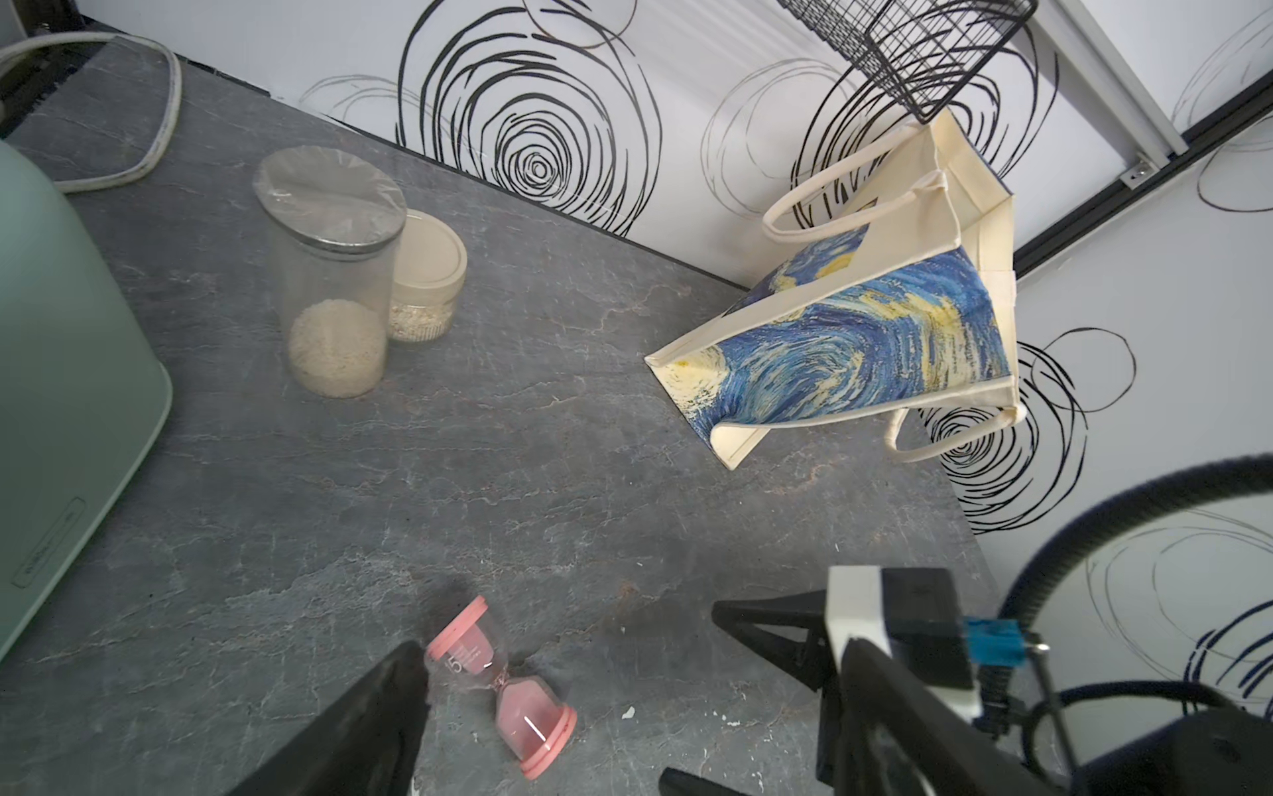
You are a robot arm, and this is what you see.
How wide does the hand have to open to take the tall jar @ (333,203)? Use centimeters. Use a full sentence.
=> To grasp the tall jar @ (333,203), the gripper must open about 6.9 centimeters.
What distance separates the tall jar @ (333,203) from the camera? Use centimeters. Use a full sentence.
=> Measured from the camera, the tall jar @ (333,203) is 23.8 centimeters away.
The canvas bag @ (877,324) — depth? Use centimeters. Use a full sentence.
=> Relative to the camera, the canvas bag @ (877,324) sits at a depth of 38.7 centimeters.
